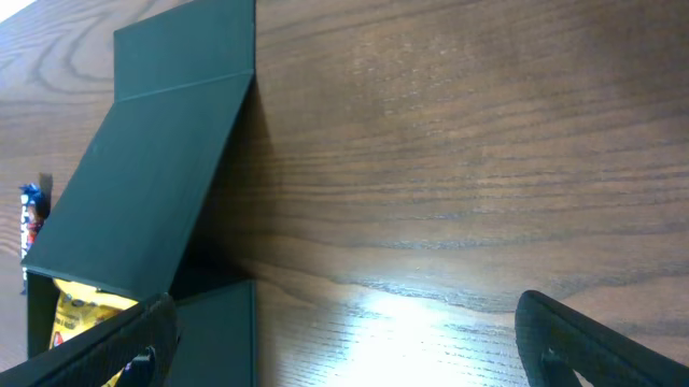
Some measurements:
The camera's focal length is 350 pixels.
So how far away from us is point <207, 27> in this picture? Reply in plain English.
The camera's distance to point <207, 27> comes out to 30.3 cm.

Is it the case that point <87, 152> lies farther from the camera than point <447, 367>? Write 1 for yes and 0 for no.
1

From this vantage point, how far off is point <606, 53>? Reply in plain English.
The camera's distance to point <606, 53> comes out to 16.9 cm.

